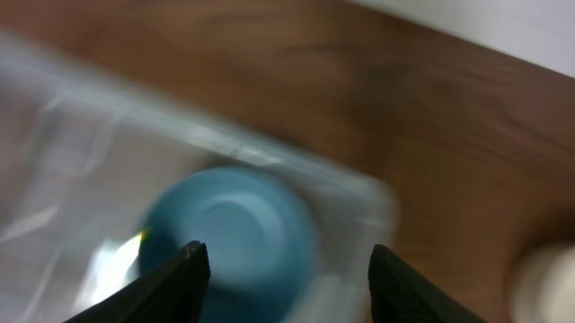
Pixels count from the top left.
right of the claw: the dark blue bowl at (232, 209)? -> No.
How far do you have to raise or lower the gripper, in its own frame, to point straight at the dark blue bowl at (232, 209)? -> Down 4.7 inches.
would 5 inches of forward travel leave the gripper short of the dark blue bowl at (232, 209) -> Yes.
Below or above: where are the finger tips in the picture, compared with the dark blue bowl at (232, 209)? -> Below.
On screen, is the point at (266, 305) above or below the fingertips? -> Below.
